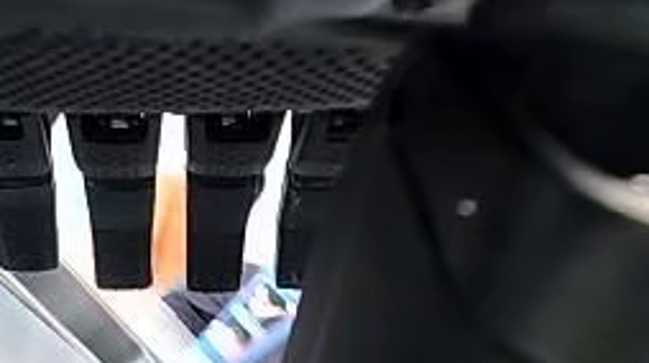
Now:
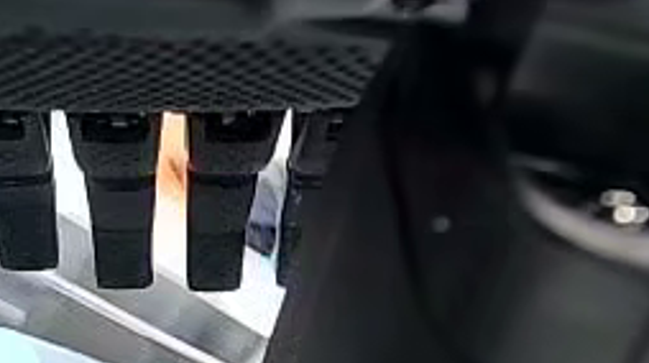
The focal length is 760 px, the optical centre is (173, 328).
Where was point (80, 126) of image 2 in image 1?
on the gripper
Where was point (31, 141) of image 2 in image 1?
on the gripper
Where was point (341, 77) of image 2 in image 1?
on the gripper
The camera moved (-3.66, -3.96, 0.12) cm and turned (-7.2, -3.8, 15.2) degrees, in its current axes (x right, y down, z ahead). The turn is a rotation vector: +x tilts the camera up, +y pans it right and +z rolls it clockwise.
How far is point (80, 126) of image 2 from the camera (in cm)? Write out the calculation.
Match in image 1: it moves with the camera, so can't triangulate
Depth by eye ≈ 11.9 cm
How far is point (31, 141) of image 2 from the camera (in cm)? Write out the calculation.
Match in image 1: it moves with the camera, so can't triangulate
Depth by eye ≈ 12.3 cm
